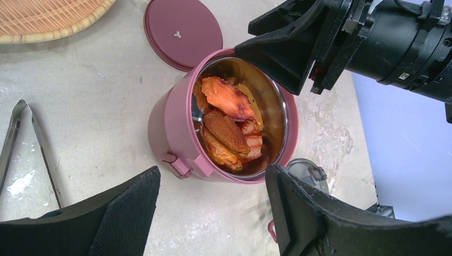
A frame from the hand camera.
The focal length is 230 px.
nearest to cam (the dark-red disc lid|the food at (226, 98)):
The food.
depth to the orange woven tray:
0.27 meters.
